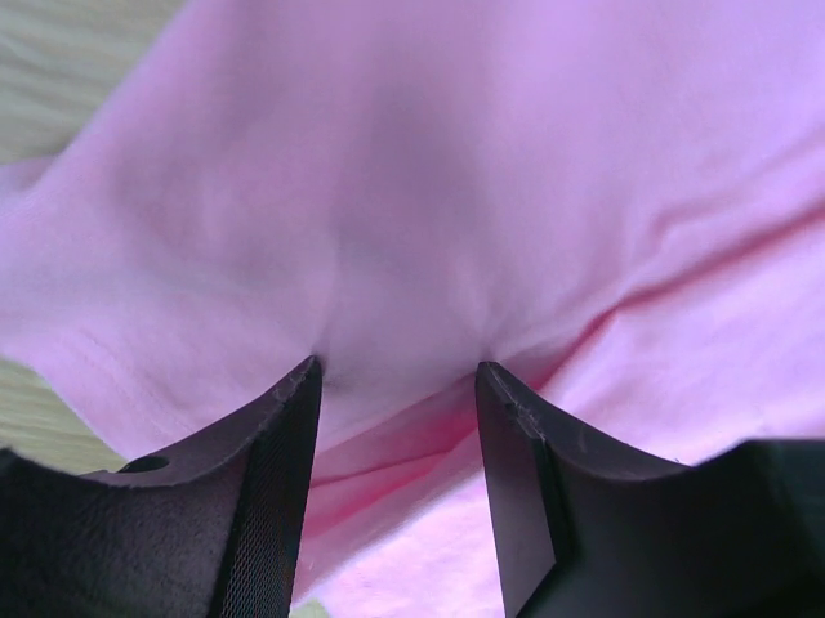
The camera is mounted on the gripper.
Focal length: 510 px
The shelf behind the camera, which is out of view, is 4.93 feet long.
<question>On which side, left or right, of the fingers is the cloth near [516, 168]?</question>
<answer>To bring the tool in line with the cloth near [516, 168], nudge it right.</answer>
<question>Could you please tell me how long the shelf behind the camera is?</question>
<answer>4.93 feet</answer>
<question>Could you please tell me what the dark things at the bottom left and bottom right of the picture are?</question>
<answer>They are the black fingers of the gripper.</answer>
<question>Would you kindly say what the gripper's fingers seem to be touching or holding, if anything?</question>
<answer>The open fingers are at the pink fabric, but they don't appear to have closed firmly on anything.</answer>
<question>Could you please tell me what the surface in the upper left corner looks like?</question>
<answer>Pale, wood-like surface</answer>
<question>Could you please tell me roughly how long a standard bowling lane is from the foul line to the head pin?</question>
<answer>It is 60 feet, or about 18.3 metres, from the foul line to the head pin.</answer>
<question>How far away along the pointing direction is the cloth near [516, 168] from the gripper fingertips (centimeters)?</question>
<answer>Projected onto the approach axis, the distance from the fingertips to the cloth near [516, 168] comes to 2.4 centimetres.</answer>
